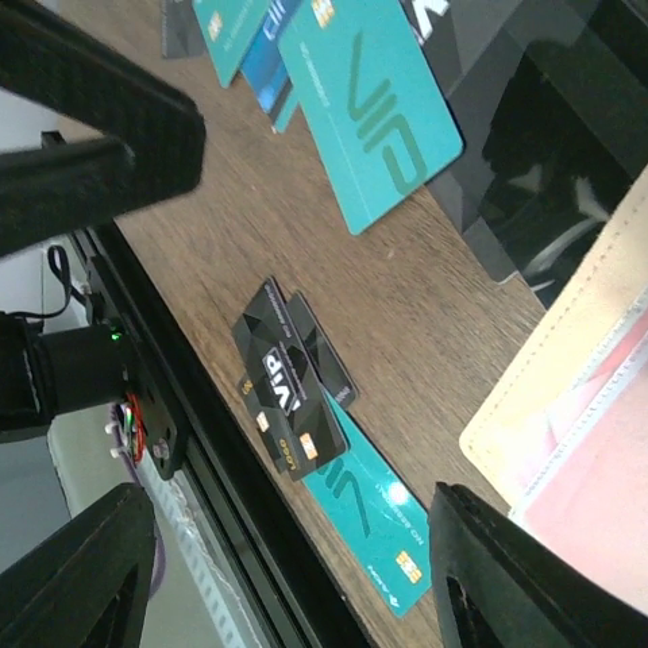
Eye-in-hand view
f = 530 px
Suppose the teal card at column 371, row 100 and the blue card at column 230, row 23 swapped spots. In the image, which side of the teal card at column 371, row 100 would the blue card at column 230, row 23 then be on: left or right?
right
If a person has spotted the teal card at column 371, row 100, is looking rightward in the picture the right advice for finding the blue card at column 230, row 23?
no
